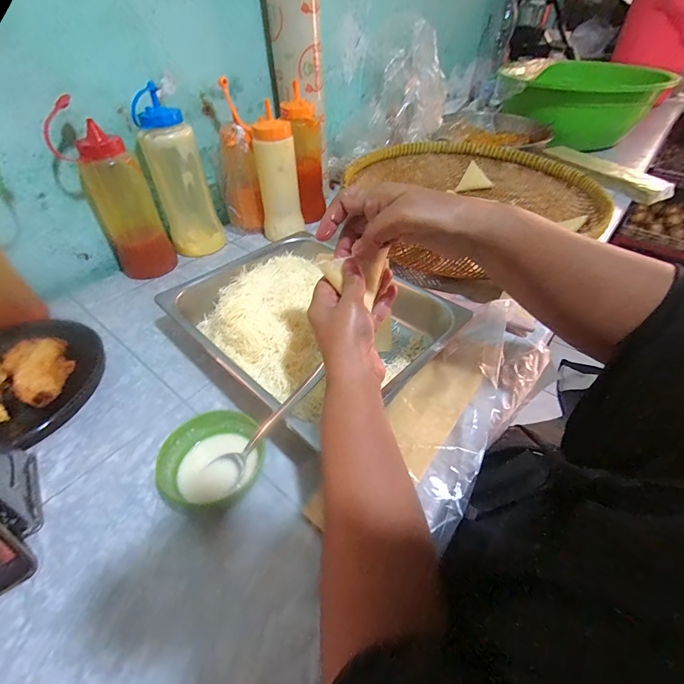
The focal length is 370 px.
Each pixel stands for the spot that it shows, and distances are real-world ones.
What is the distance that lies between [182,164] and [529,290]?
1.740 feet

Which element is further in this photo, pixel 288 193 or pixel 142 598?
pixel 288 193

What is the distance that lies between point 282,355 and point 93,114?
44.6 centimetres

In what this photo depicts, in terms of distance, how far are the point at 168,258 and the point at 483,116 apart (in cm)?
85.9

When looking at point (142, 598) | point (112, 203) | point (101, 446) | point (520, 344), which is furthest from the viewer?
point (112, 203)

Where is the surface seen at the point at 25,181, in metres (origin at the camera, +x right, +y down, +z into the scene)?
(-0.427, -0.217, 0.495)

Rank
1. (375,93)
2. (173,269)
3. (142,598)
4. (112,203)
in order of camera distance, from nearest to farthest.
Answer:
(142,598), (112,203), (173,269), (375,93)

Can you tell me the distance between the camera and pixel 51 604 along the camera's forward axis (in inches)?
11.22

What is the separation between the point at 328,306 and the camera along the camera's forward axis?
1.081 feet

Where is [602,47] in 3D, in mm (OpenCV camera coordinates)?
(1109, -1255, 1561)

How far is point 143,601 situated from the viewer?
284mm

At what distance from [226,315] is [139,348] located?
0.464 feet

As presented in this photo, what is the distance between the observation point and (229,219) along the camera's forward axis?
2.348 ft

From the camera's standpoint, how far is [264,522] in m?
0.33

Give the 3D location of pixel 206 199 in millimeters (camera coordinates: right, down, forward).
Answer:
(-230, -241, 621)

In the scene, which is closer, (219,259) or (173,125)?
(173,125)

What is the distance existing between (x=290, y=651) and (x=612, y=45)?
7.433 ft

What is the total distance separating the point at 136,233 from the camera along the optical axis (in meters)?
0.58

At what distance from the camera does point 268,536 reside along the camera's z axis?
0.32 metres

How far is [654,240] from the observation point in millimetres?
1788

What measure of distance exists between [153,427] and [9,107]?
43.9cm

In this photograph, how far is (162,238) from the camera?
60.7 centimetres

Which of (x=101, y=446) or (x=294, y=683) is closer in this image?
(x=294, y=683)
